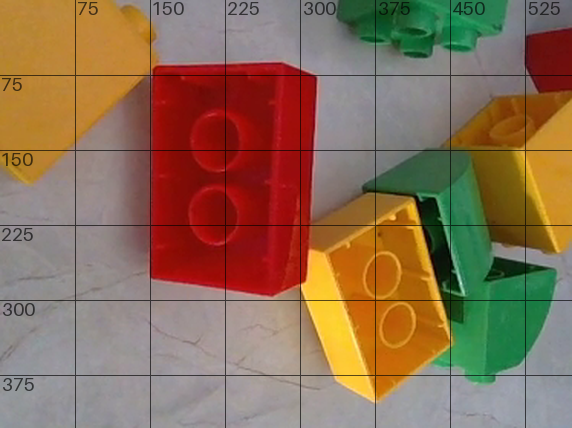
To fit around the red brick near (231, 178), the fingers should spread 0.036 meters.
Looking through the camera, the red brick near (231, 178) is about 0.130 meters away.
